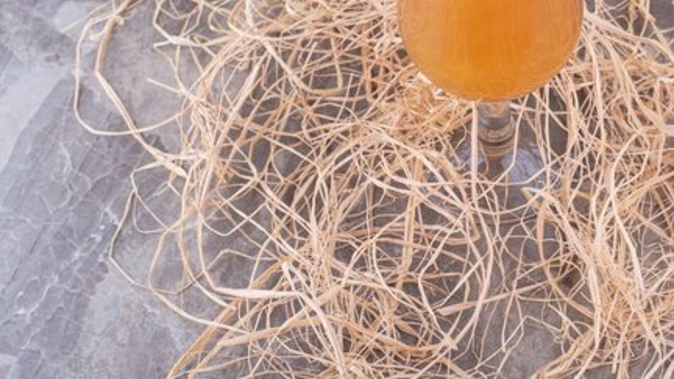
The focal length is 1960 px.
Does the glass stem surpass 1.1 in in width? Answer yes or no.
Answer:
no
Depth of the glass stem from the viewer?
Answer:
around 32.2 in
